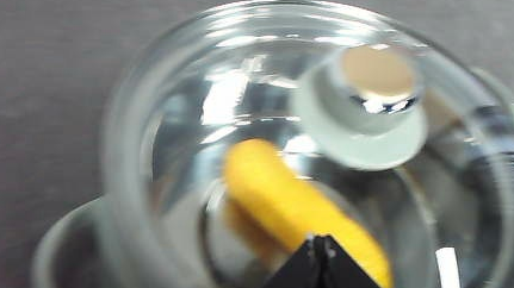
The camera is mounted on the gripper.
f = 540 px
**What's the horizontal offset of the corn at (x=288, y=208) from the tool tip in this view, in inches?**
0.7 in left.

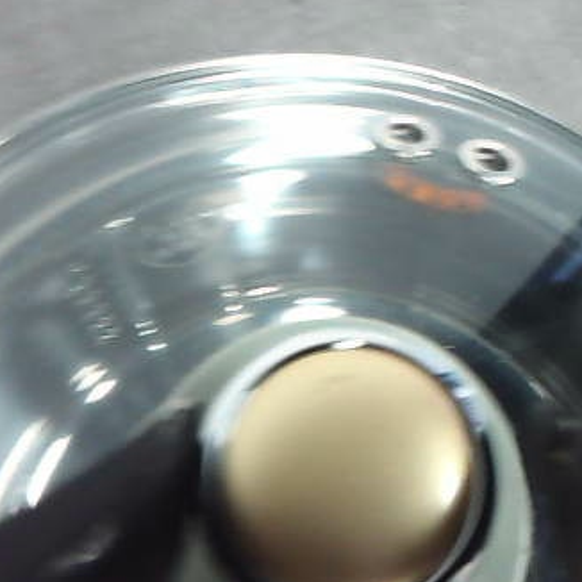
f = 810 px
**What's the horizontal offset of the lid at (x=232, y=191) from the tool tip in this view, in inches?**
1.4 in left.

